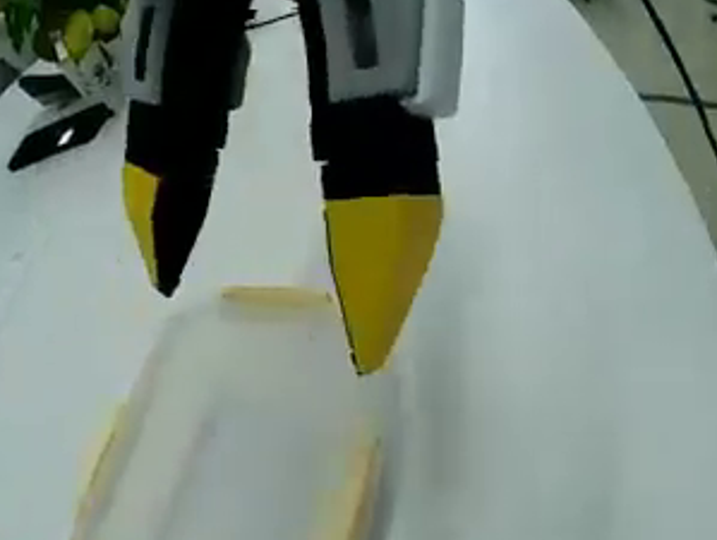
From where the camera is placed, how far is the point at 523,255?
12.01 inches

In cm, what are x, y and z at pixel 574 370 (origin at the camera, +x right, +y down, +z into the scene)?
(11.7, 4.7, 24.9)

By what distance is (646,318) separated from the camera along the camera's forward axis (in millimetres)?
261

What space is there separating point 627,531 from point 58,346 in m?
0.388

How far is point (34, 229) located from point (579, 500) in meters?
0.538

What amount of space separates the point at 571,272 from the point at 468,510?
0.154 meters

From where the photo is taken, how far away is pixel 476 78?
459 millimetres

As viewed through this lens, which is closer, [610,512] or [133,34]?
[133,34]

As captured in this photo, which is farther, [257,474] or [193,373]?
[193,373]

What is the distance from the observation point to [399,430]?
0.802 feet

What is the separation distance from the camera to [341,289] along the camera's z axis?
12.3 cm

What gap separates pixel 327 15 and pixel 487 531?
0.207 m

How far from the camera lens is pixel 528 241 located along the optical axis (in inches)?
12.32

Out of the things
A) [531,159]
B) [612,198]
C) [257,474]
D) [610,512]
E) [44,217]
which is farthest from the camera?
[44,217]

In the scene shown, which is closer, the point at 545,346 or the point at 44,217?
the point at 545,346

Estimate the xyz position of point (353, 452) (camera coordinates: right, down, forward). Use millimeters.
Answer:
(0, 89, 241)

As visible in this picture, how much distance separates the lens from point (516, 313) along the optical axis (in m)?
0.279

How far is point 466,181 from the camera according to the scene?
0.360 meters

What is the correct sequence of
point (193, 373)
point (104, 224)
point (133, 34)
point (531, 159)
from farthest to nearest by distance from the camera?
point (104, 224) → point (531, 159) → point (193, 373) → point (133, 34)

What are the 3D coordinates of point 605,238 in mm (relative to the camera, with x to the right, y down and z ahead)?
(163, -26, 303)

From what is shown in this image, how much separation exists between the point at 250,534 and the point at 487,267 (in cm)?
20.2

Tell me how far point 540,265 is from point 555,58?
0.948 ft

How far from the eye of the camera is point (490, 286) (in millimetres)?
294
